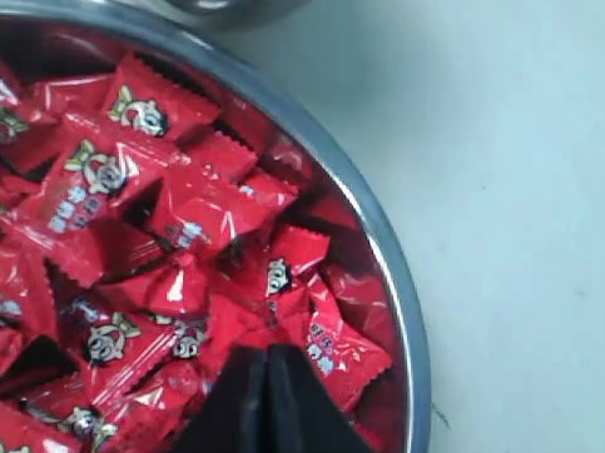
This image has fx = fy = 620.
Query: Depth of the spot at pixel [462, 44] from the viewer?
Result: ~22.2 centimetres
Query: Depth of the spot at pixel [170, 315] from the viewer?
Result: ~17.8 centimetres
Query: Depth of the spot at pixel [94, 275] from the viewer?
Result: ~15.8 centimetres
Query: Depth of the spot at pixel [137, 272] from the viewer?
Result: ~17.6 centimetres
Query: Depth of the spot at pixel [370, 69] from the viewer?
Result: ~21.3 centimetres
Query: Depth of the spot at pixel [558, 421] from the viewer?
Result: ~25.3 centimetres
